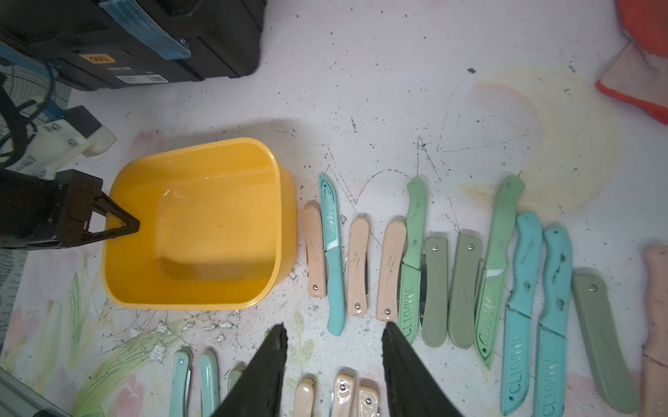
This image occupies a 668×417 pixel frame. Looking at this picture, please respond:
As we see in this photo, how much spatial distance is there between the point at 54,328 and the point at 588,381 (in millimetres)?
704

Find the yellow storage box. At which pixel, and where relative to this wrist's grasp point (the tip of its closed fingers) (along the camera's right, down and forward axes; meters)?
(203, 223), offset (-0.179, -0.026, 0.233)

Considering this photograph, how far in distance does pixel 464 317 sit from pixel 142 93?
0.563 metres

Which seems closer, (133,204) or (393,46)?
(393,46)

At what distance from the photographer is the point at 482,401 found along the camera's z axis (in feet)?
0.711

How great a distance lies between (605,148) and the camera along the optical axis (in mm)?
218

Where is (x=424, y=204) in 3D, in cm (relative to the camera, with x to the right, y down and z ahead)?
(10.0, 0.0, 24.8)

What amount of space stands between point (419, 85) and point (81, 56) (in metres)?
0.459

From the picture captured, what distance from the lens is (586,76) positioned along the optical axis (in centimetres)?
23.0

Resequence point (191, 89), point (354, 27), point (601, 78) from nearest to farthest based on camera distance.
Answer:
point (601, 78)
point (354, 27)
point (191, 89)

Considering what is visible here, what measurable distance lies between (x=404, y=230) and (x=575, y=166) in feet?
0.550

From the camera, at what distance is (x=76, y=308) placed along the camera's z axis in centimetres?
37.9

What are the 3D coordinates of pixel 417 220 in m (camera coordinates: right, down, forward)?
(0.091, 0.015, 0.246)

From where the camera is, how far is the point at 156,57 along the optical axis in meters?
0.312

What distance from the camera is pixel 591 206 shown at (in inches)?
8.43

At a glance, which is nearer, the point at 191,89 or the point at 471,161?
the point at 471,161

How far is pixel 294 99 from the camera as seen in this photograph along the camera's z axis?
319mm

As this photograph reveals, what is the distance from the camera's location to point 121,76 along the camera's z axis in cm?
37.1
